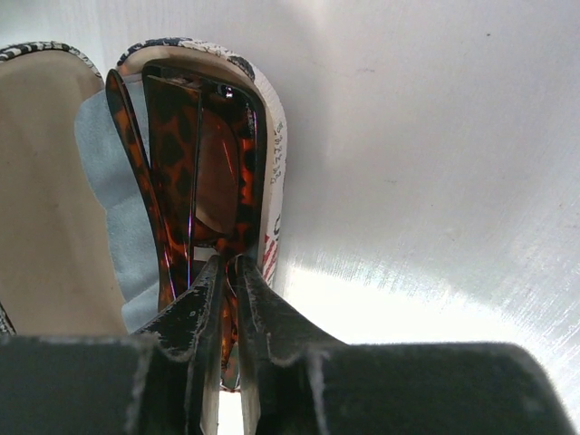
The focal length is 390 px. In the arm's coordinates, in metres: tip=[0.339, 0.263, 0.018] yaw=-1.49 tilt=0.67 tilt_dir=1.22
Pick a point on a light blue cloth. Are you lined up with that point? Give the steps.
Light blue cloth: pixel (104, 158)
Where the gripper would land if lowered vertically: (243, 249)
Offset right in the image ≈ -0.038 m
Offset up in the image ≈ 0.041 m
Image right, in the arm's axes = (cos(yaw), sin(yaw)) = (cos(-1.49), sin(-1.49)) = (0.081, -0.997)
Image up, in the arm's axes = (-sin(yaw), cos(yaw)) = (0.997, 0.081)
Move = offset right × image right + offset up × image up = -0.038 × (0.081, -0.997) + 0.041 × (0.997, 0.081) = (0.038, 0.041) m
New position = tip + move = (0.339, 0.263) + (0.038, 0.041) = (0.377, 0.304) m
Distance to move = √(0.038² + 0.041²) = 0.056 m
Lined up (within 0.02 m)? 0.056 ≥ 0.02, so no
